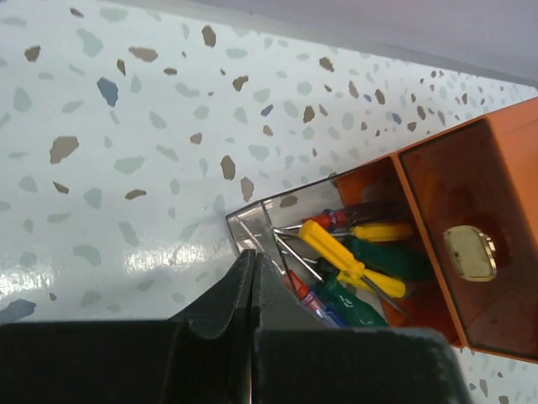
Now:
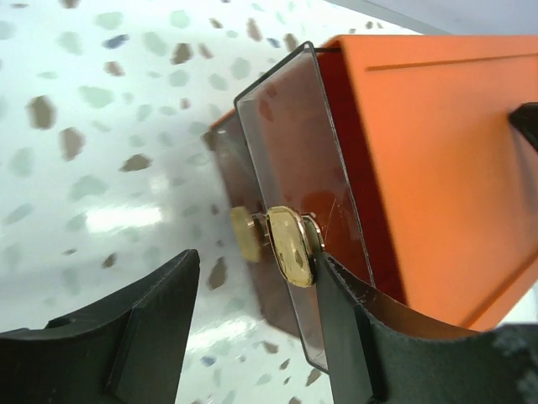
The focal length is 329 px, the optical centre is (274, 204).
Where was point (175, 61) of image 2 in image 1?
[304, 120]
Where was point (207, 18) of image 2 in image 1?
[322, 85]
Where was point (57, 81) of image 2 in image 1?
[235, 143]
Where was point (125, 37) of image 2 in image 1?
[272, 106]
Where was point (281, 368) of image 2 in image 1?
hidden
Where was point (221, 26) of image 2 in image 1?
[331, 90]
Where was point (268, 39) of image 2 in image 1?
[364, 96]
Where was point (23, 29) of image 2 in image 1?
[213, 109]
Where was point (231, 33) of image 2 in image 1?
[338, 94]
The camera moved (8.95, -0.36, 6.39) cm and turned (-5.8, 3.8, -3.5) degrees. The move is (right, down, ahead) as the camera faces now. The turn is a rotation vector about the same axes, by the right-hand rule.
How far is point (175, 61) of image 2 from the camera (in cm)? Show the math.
Same point in image 1: (304, 120)
Lens distortion: small
Corrected for the turn = (304, 120) rotated by (5.8, -3.8, 3.5) degrees = (289, 85)
Parallax in x = 289 - 175 = 114 px
Pixels from centre = 289 - 274 = 15 px
Depth = (focal length · move right - pixels from centre · move ahead) / parallax = (329 · 8.95 - 15 · 6.39) / 114 = (2944.55 - 95.85) / 114 = 2848.7 / 114 = 25.0 cm
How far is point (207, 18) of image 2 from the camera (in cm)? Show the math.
Same point in image 1: (322, 85)
Lens distortion: small
Corrected for the turn = (322, 85) rotated by (5.8, -3.8, 3.5) degrees = (310, 50)
Parallax in x = 310 - 207 = 103 px
Pixels from centre = 310 - 274 = 36 px
Depth = (focal length · move right - pixels from centre · move ahead) / parallax = (329 · 8.95 - 36 · 6.39) / 103 = (2944.55 - 230.04) / 103 = 2714.51 / 103 = 26.4 cm
